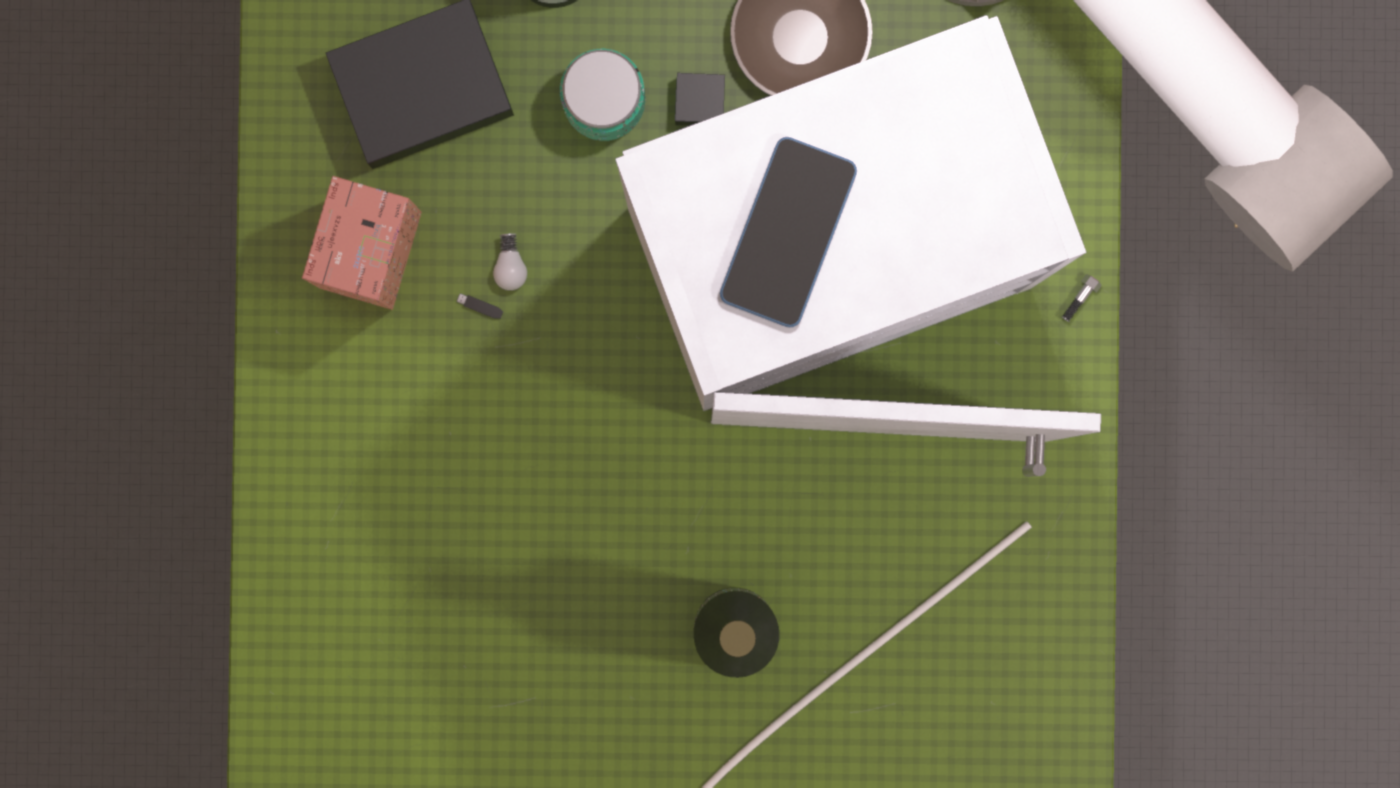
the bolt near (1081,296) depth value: 3.82 metres.
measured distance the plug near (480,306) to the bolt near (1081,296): 0.56 metres.
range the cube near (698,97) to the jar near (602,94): 0.11 metres.
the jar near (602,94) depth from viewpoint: 3.73 metres.
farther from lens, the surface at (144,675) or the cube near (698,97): The surface at (144,675).
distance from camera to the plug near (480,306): 3.83 metres.
